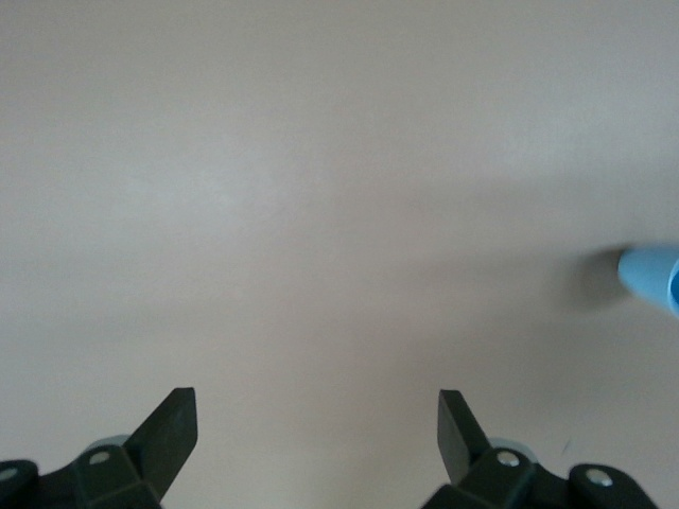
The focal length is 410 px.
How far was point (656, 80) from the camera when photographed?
47.5cm

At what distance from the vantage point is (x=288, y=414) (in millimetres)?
566

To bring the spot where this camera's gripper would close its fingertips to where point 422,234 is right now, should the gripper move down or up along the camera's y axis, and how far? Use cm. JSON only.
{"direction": "up", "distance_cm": 9.3}

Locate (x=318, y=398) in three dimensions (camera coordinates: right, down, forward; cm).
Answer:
(-3.3, 19.0, 56.0)

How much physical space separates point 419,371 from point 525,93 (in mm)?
370

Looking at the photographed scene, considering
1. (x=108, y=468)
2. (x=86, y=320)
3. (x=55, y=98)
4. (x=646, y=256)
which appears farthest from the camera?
(x=86, y=320)

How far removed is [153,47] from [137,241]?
0.239 meters

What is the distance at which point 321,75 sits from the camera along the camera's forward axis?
48.9cm

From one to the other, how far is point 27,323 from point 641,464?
862 millimetres

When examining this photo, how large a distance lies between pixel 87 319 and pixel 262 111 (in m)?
0.366

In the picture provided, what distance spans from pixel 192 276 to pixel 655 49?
61.9 centimetres

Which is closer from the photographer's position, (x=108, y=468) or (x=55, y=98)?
(x=108, y=468)

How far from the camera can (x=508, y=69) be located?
0.480 meters

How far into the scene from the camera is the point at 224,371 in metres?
0.559

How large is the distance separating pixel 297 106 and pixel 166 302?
1.006 ft

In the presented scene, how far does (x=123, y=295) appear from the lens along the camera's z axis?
1.792 feet

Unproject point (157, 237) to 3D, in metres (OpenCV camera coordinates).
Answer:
(-0.240, -0.029, 0.531)

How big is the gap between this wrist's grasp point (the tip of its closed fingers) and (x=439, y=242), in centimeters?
38.6

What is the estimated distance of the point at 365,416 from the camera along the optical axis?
22.11 inches

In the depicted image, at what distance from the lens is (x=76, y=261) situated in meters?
0.541

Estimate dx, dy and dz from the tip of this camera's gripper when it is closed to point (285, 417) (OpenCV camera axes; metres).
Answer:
(-0.068, 0.156, 0.402)

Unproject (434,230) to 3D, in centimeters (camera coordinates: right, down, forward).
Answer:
(11.5, -3.6, 51.5)

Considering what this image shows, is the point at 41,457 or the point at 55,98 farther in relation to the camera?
the point at 41,457

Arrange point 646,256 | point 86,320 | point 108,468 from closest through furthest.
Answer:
point 108,468, point 646,256, point 86,320

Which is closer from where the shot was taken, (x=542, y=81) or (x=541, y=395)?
(x=542, y=81)

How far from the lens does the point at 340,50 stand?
48.4cm

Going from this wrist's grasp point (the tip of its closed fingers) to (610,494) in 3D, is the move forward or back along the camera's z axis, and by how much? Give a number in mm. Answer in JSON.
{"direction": "back", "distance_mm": 73}
